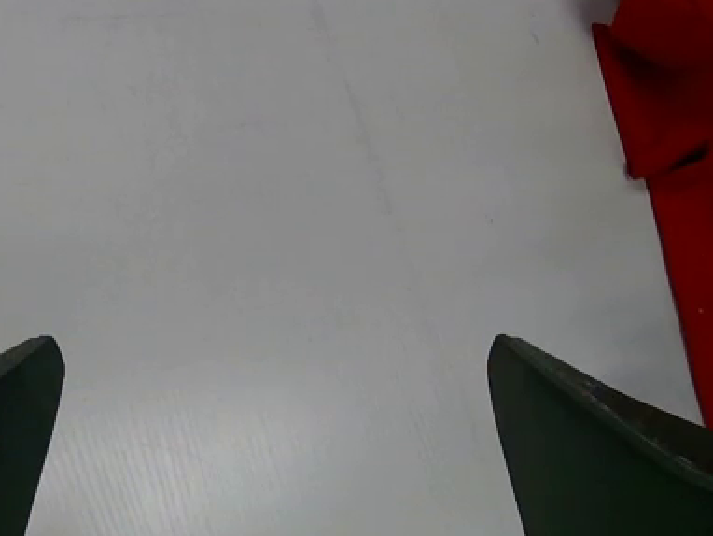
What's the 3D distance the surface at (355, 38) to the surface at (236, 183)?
About 0.167 metres, straight-line.
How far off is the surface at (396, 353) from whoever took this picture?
That's 0.479 metres.
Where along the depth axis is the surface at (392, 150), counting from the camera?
0.533 metres.
